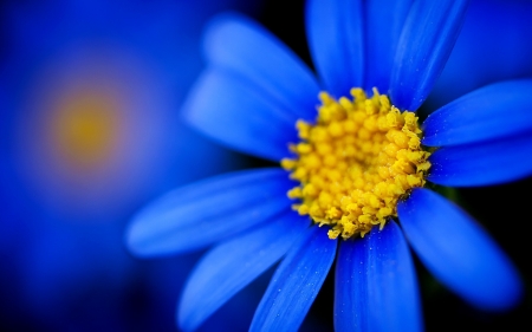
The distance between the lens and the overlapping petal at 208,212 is 0.077 m.
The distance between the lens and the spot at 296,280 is 0.070 m.
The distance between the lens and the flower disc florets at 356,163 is 0.076 m.
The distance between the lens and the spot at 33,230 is 0.101 m.
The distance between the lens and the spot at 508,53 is 0.085 m.
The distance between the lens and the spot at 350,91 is 0.076 m.
